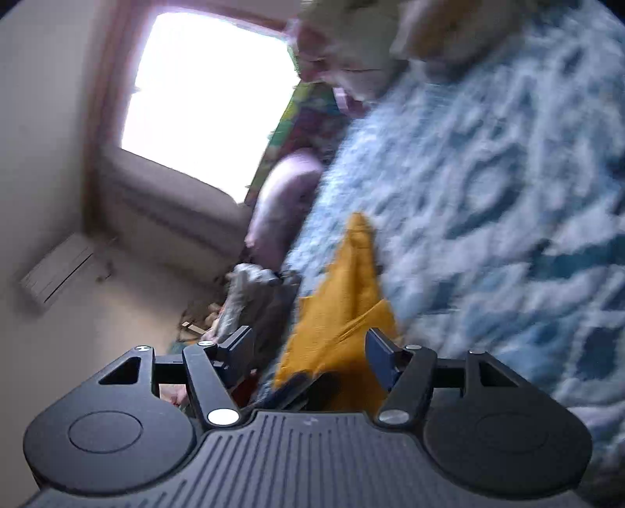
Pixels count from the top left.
(1) Is the distance from the camera to the spot at pixel (111,232) greater than the distance to the spot at pixel (227,184)? (yes/no)
Solution: yes
(2) how far away is the spot at pixel (192,127) from the camera in this shot
Round it.
Solution: 1.8 meters
(3) What's the depth to the spot at pixel (173,35)? Round it.
Solution: 1.4 meters
